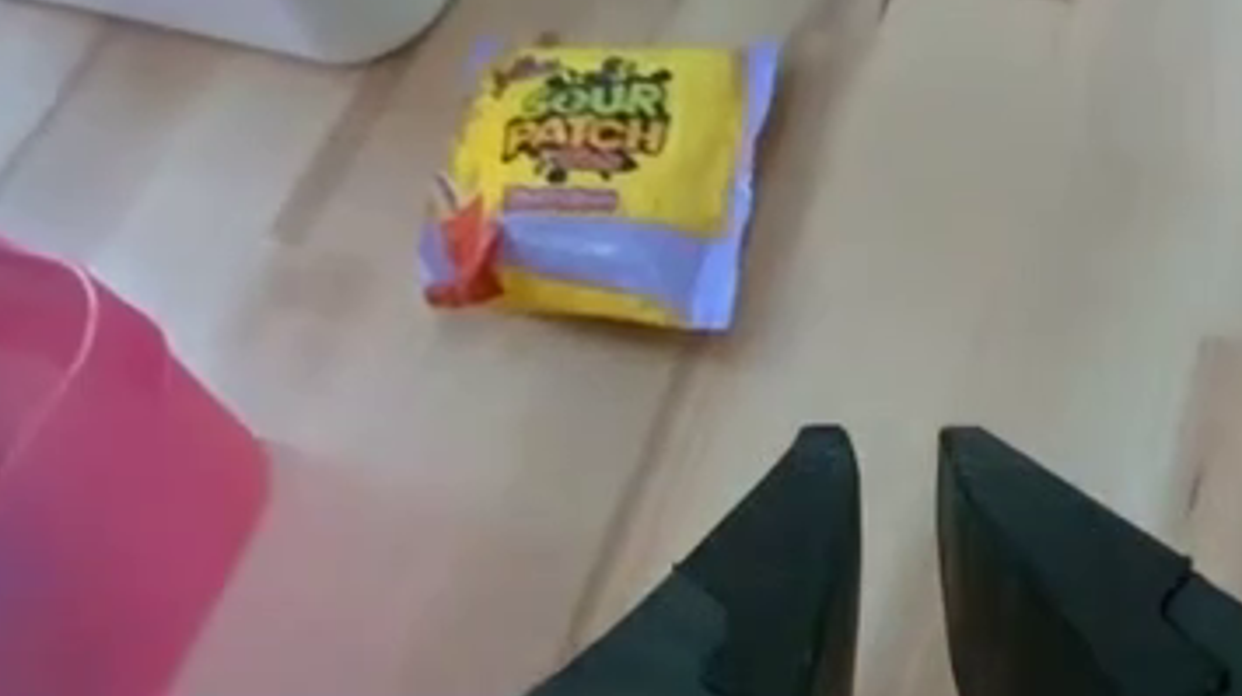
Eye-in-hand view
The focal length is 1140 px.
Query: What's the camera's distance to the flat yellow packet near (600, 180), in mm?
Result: 249 mm, roughly.
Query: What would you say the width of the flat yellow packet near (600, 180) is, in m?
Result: Somewhere near 0.071 m.
